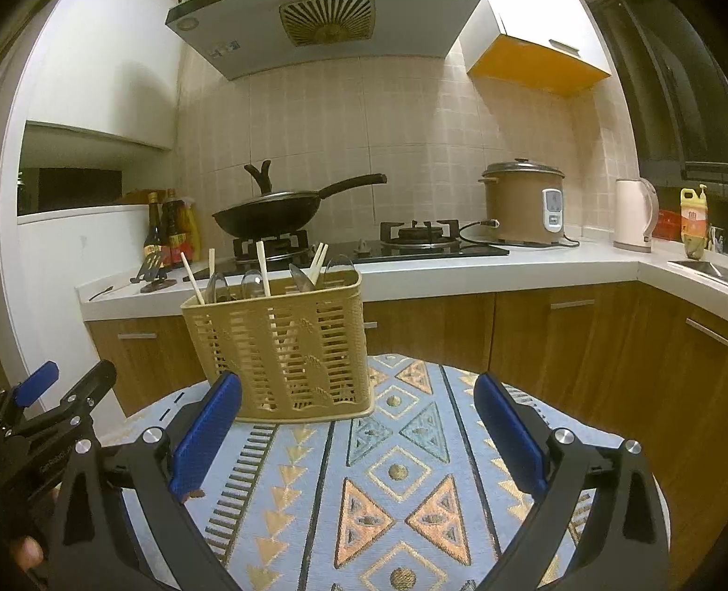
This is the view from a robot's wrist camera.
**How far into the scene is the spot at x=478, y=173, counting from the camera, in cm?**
About 97.4 centimetres

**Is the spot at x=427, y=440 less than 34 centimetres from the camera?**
Yes

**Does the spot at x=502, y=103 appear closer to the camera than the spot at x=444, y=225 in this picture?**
No

